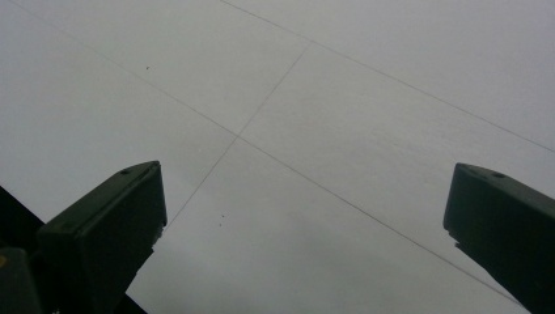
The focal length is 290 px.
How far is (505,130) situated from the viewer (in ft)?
0.582

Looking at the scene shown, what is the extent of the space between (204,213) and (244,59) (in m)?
0.114

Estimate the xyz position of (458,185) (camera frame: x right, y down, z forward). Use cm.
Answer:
(5.7, 0.9, 8.8)

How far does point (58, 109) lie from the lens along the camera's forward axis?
0.657 ft

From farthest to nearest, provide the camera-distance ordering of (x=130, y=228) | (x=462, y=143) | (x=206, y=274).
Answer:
(x=462, y=143), (x=206, y=274), (x=130, y=228)

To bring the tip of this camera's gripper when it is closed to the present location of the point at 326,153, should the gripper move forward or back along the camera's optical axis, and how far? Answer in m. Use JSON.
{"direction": "forward", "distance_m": 0.066}

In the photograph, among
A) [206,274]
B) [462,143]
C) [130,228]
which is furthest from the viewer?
[462,143]

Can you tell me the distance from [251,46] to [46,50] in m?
0.162

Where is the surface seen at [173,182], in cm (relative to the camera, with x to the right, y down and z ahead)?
(-6.4, 1.6, 17.6)

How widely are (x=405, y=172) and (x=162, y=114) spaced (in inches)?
6.37

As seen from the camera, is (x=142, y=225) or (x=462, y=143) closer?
(x=142, y=225)

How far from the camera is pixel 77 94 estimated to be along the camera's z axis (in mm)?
204

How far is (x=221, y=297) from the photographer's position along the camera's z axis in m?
0.151

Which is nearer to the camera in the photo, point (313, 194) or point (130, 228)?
point (130, 228)

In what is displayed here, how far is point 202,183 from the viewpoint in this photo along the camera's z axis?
0.175 metres

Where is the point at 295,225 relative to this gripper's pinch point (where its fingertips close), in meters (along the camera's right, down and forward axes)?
(0.002, 0.033, 0.051)

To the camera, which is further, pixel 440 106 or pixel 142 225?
pixel 440 106

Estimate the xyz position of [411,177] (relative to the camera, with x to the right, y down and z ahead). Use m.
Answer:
(0.081, 0.012, 0.170)

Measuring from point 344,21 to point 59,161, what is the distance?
8.84 inches

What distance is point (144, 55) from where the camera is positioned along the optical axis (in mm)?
215

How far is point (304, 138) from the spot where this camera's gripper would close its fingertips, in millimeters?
74

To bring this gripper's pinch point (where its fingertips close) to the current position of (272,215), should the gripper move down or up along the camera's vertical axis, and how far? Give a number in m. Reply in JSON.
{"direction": "down", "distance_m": 0.028}

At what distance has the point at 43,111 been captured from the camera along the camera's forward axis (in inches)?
7.87

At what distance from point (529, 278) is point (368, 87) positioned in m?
0.149

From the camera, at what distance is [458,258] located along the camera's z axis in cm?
15.2

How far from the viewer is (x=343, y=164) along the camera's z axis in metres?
0.175

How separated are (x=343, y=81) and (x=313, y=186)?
0.078 metres
